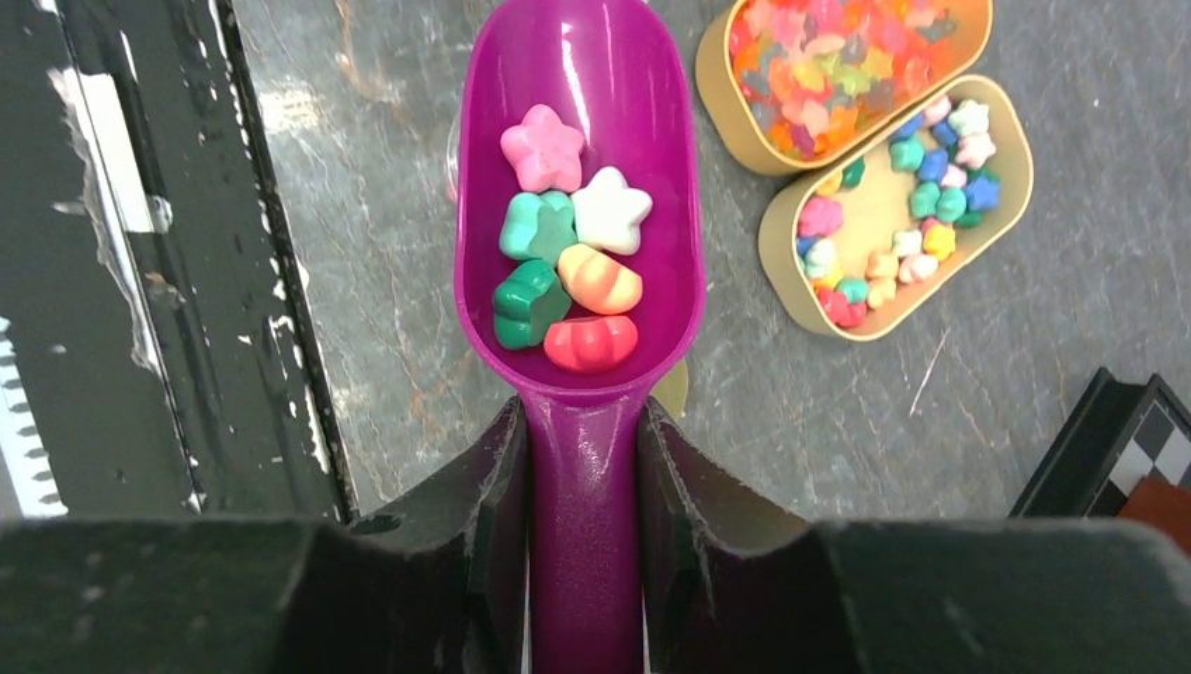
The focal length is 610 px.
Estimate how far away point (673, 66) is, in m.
0.156
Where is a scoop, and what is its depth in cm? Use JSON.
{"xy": [572, 55], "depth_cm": 17.0}
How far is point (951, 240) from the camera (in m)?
0.387
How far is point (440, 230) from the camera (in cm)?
32.0
